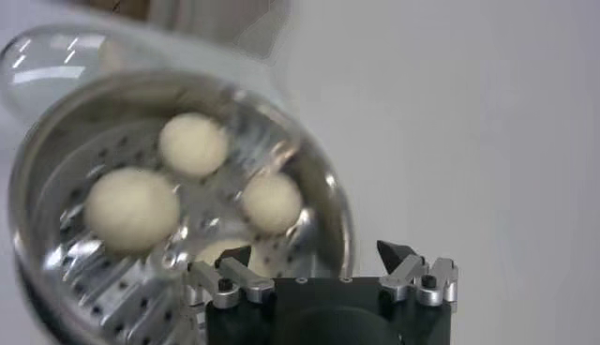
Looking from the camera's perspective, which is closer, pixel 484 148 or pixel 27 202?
pixel 27 202

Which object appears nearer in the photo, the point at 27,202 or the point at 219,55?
the point at 27,202

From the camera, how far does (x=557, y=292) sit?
15.17 inches

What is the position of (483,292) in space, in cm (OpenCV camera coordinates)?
(26.7, 16.8, 45.1)

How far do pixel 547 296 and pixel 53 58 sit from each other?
835mm

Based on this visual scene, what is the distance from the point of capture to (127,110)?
325 millimetres

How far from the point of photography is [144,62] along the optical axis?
626mm

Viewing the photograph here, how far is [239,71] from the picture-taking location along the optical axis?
76.8 centimetres

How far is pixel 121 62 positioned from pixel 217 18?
0.742 meters

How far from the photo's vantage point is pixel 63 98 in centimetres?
24.6

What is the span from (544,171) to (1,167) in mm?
713

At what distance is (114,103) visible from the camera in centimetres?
30.1

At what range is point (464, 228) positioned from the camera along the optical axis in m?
0.480

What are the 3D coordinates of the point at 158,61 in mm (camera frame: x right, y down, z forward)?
(-302, -246, 645)

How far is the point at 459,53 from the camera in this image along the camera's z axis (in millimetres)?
494

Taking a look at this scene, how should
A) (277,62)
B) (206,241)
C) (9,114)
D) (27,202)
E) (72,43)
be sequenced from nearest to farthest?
(27,202) < (206,241) < (9,114) < (72,43) < (277,62)

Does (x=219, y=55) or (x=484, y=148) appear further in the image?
(x=219, y=55)

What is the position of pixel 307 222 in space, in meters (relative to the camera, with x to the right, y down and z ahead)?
(0.006, 0.054, 0.375)

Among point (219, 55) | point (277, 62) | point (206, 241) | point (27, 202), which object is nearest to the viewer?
point (27, 202)

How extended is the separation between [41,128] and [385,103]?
0.521 m

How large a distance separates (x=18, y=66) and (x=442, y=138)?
0.691 m

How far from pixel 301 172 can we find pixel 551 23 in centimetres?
38.7

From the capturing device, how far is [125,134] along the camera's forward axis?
339mm
